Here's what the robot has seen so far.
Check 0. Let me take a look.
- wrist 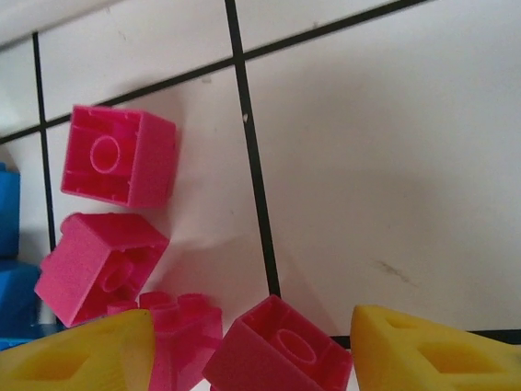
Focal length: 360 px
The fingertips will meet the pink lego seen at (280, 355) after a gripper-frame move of 0.7 centimetres to the right, 0.5 centimetres down and 0.5 centimetres back.
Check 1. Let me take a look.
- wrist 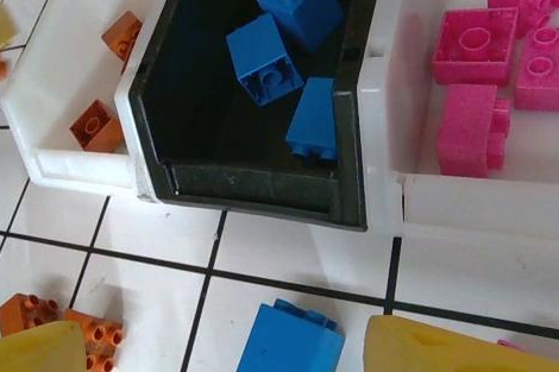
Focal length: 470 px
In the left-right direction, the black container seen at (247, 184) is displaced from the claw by 1.6 centimetres to the right.
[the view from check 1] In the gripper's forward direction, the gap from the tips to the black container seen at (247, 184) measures 13.9 centimetres.
